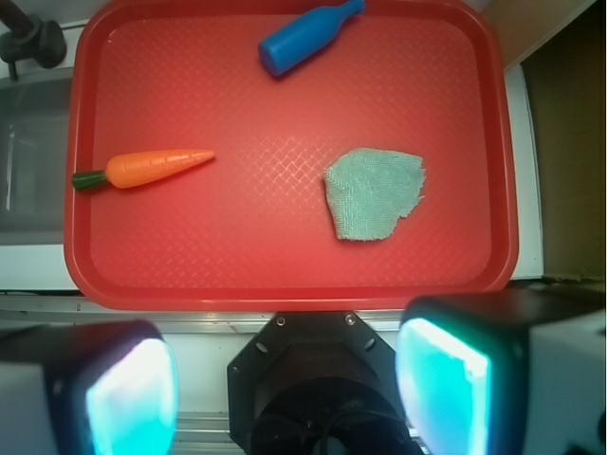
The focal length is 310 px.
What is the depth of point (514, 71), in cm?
31.2
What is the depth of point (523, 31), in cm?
27.0
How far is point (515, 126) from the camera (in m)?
0.310
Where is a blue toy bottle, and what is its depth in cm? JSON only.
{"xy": [306, 36], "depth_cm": 28.0}
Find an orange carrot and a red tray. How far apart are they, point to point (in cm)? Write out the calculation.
Orange carrot: at (151, 168), depth ≈ 27.3 cm
Red tray: at (285, 275), depth ≈ 28.8 cm
Offset across the image ≈ 15.2 cm
Depth offset = 28.8 − 27.3 = 1.5 cm
Straight-line distance = √(offset across the image² + depth offset²) = √(15.2² + 1.5²) = 15.3 cm
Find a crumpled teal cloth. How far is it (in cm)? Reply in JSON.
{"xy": [374, 193], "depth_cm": 28.7}
